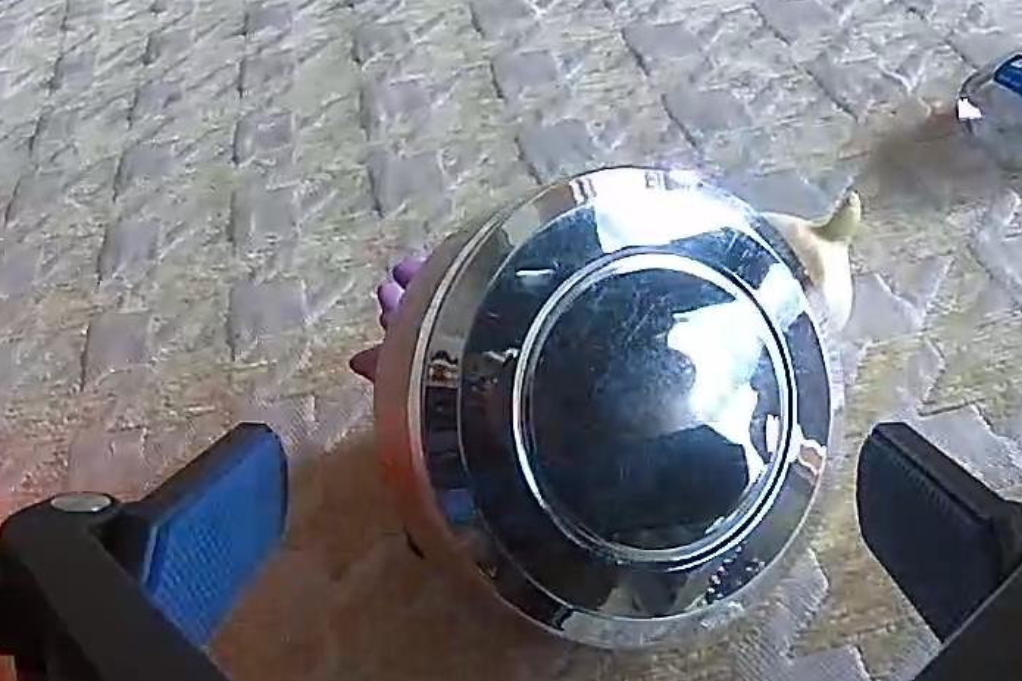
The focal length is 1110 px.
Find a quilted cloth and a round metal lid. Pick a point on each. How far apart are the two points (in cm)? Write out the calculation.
Quilted cloth: at (115, 209), depth ≈ 32.5 cm
Round metal lid: at (622, 355), depth ≈ 15.0 cm
Offset in the image plane ≈ 15.1 cm
Depth offset = 32.5 - 15.0 = 17.5 cm
Total distance = √(offset in the image plane² + depth offset²) = √(15.1² + 17.5²) = 23.1 cm
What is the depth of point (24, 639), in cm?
8.4
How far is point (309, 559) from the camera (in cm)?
20.4
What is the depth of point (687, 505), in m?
0.148
